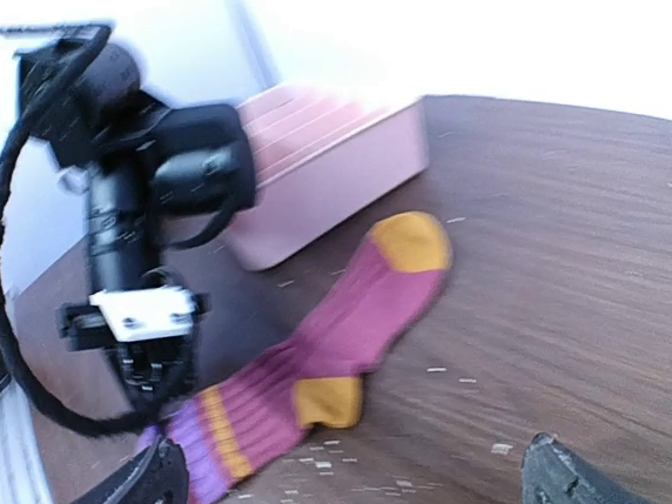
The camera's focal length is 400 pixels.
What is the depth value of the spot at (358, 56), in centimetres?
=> about 67.3 centimetres
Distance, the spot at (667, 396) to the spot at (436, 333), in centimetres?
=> about 15.8 centimetres
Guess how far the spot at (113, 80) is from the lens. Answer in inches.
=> about 7.7 inches
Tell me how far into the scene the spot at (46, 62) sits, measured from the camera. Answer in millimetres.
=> about 166 millimetres
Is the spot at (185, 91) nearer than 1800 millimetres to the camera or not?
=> yes
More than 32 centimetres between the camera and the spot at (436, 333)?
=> no
